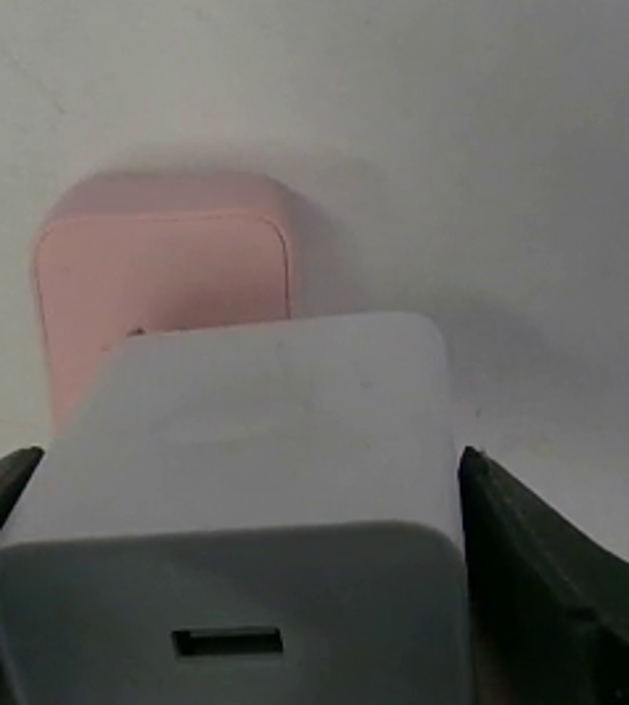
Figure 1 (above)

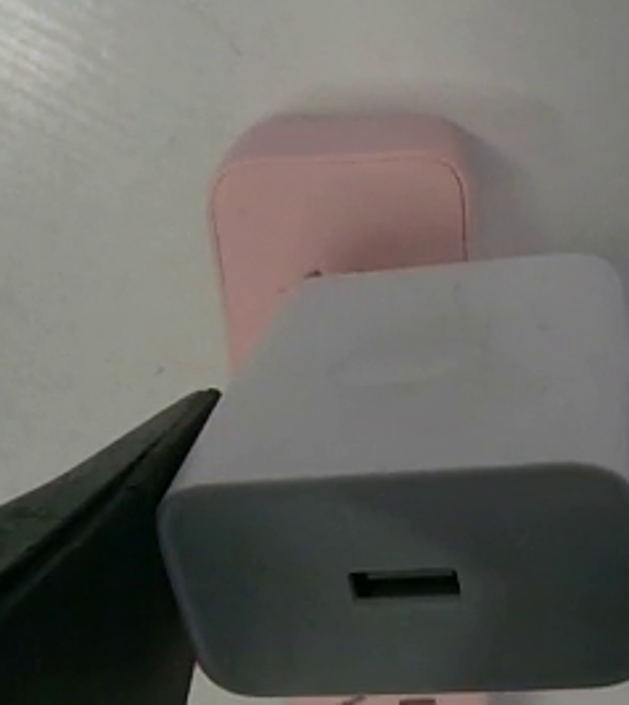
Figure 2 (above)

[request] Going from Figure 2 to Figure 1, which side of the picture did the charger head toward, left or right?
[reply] left
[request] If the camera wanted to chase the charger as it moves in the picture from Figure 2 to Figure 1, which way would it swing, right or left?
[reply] left
